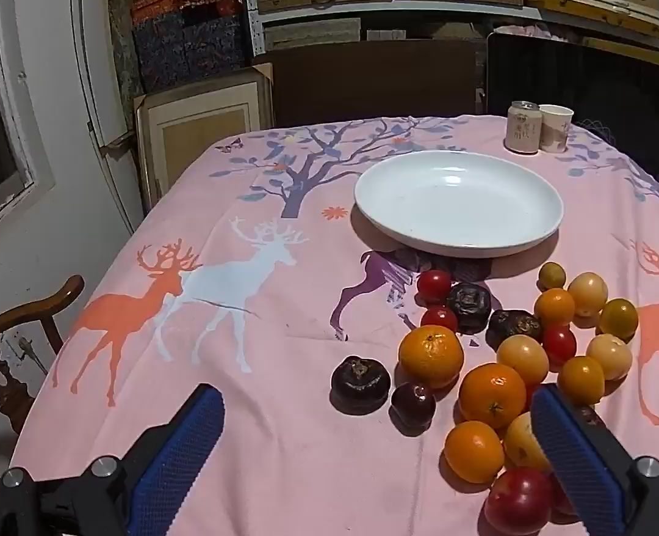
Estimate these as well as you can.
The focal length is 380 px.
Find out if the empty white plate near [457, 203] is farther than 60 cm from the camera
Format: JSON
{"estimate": false}
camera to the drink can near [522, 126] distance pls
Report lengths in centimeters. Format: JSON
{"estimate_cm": 56.6}
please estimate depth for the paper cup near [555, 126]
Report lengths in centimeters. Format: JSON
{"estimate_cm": 56.2}
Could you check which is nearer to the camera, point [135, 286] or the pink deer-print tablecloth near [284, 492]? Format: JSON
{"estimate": "pink deer-print tablecloth near [284, 492]"}
